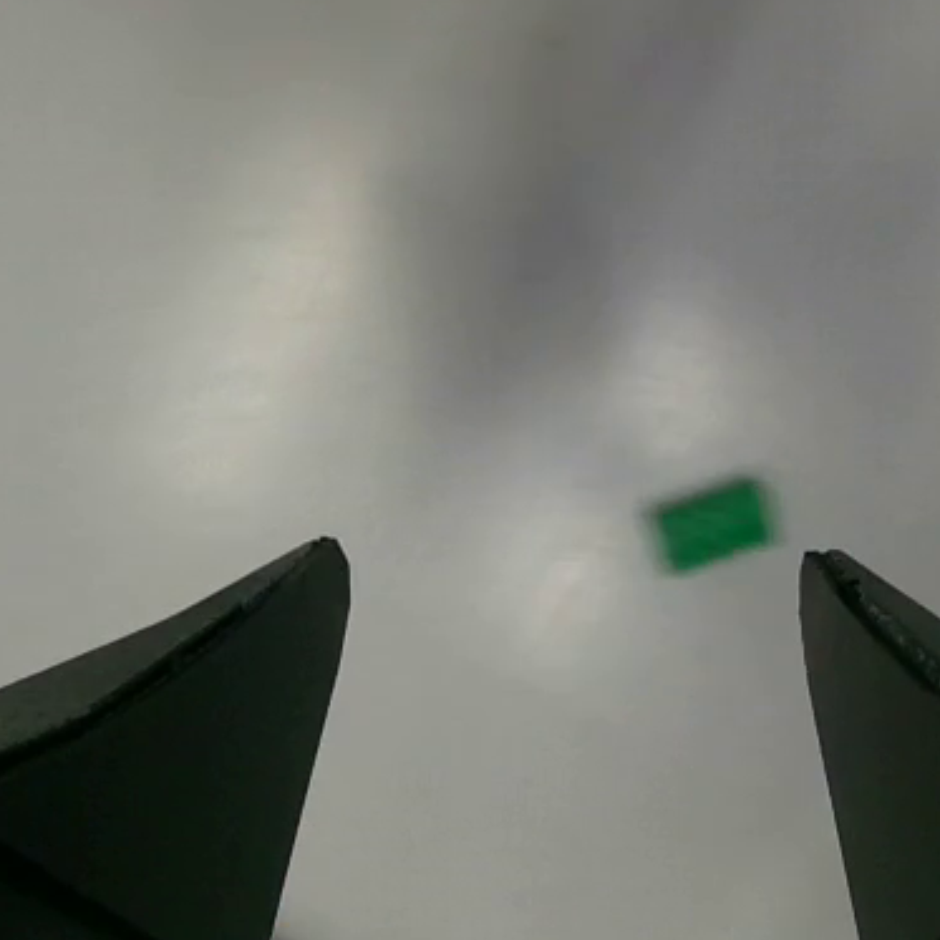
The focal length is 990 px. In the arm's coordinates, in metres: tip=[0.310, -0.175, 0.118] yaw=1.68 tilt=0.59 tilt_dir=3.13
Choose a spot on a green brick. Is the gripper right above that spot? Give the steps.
Green brick: at (722, 520)
Going straight down, the gripper lands at: (555, 390)
Error right in the image ≈ 0.045 m
Error up in the image ≈ -0.036 m
Image right, in the arm's axes = (cos(yaw), sin(yaw)) = (cos(1.68), sin(1.68)) = (-0.109, 0.994)
Image up, in the arm's axes = (-sin(yaw), cos(yaw)) = (-0.994, -0.109)
Move = error right × image right + error up × image up = 0.045 × (-0.109, 0.994) + (-0.036) × (-0.994, -0.109) = (0.031, 0.049) m
Target = tip + move = (0.310, -0.175) + (0.031, 0.049) = (0.341, -0.126) m
Distance to move = √(0.031² + 0.049²) = 0.058 m
Lined up (within 0.02 m)? 0.058 ≥ 0.02, so no
